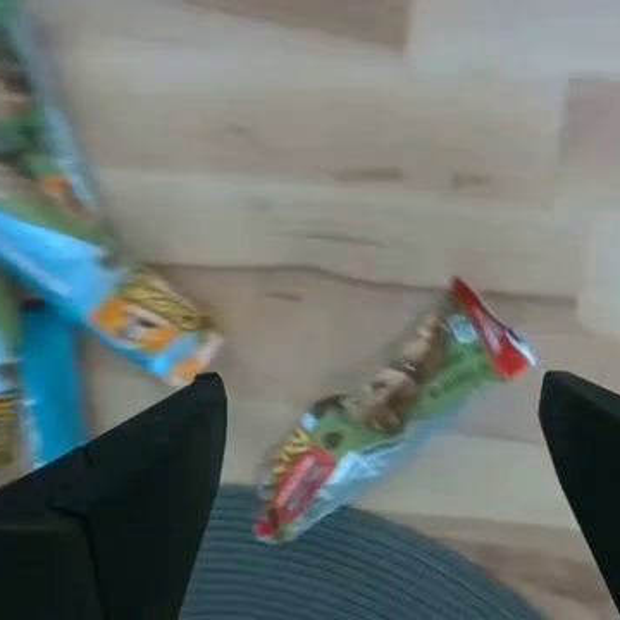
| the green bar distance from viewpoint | 0.20m |
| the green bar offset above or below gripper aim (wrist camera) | Down 0.05m |
